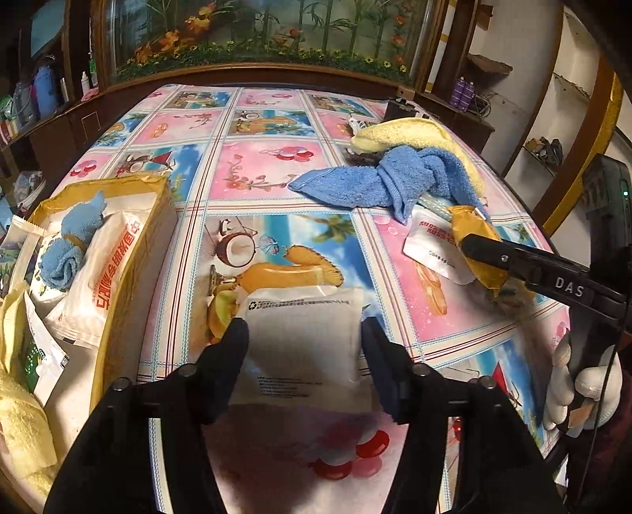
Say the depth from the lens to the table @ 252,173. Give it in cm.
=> 24.0 centimetres.
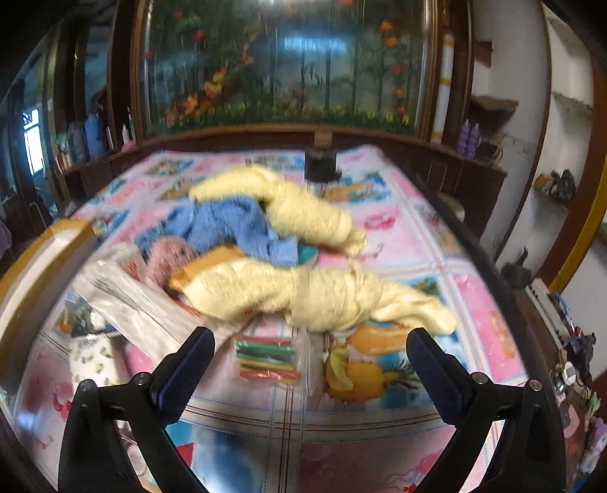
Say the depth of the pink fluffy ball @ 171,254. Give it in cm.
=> 16.4 centimetres.
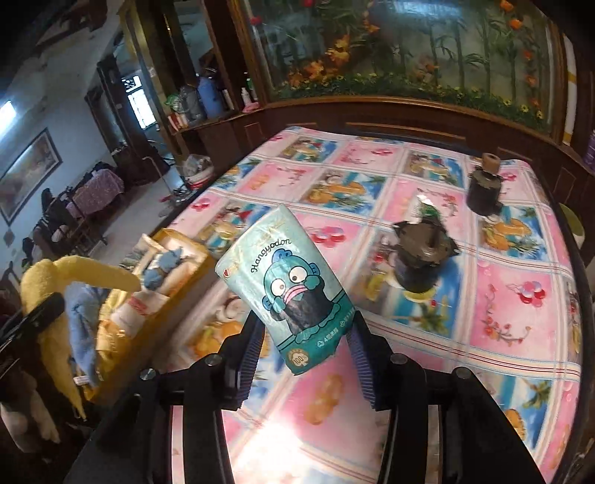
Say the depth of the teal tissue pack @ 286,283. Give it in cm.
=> 10.4 centimetres.
